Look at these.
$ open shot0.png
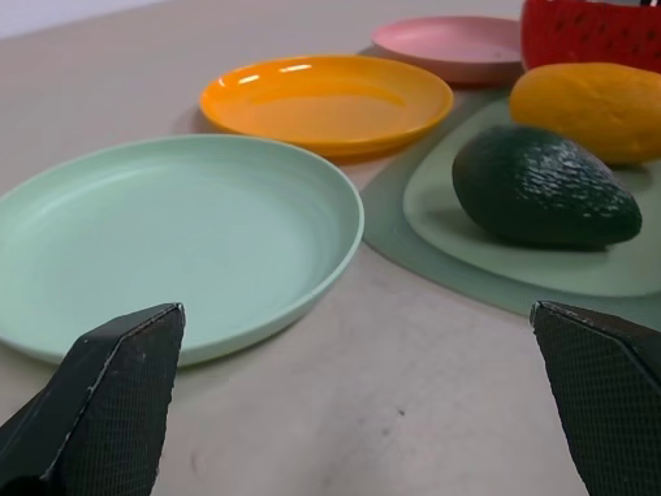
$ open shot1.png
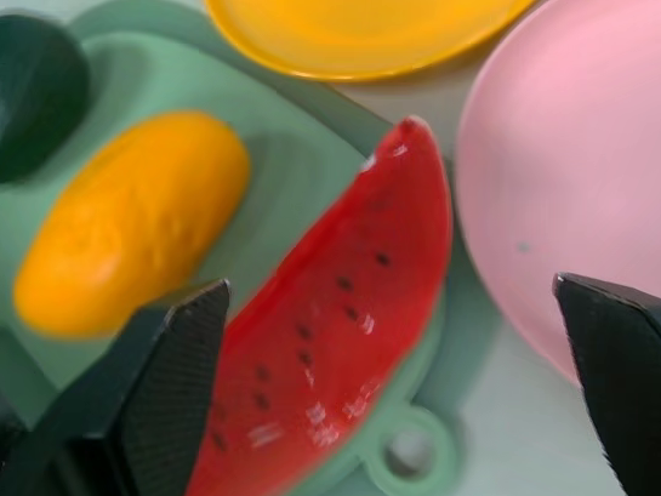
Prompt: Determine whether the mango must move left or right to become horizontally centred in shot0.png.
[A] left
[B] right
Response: [A] left

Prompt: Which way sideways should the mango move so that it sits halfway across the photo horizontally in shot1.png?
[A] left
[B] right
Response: [B] right

